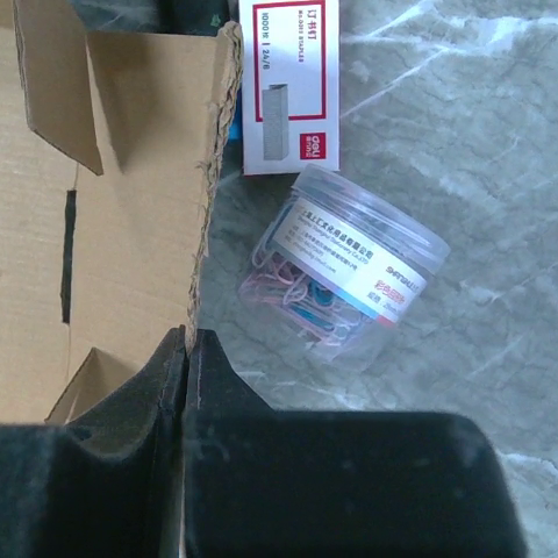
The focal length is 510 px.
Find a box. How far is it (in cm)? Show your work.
Location: (292, 28)
Edges: (243, 87), (338, 85)
Size in pixels = sqrt((338 - 243)^2 + (87 - 85)^2) = 95 px
Real size ≈ 3.6 cm
Distance = focal length * real size / size in pixels = 510 * 3.6 / 95 = 19.3 cm
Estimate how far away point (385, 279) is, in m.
0.160
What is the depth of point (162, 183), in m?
0.200
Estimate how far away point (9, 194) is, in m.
0.220
